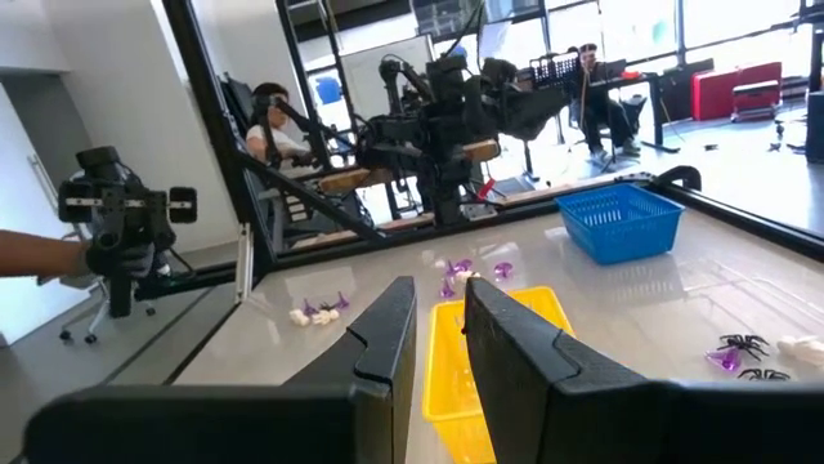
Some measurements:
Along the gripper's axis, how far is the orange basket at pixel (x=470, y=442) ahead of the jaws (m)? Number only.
0.113
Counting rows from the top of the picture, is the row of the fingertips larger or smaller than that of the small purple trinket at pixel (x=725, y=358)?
smaller
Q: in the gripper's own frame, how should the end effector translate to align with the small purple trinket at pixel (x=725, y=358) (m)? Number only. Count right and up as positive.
0.226, -0.144
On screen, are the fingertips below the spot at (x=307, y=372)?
no
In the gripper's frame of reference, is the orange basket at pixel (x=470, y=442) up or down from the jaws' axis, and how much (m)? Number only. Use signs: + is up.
-0.173
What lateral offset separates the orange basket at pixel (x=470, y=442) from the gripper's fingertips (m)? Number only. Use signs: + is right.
0.029
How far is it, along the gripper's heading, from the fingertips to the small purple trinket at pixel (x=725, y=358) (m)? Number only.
0.162
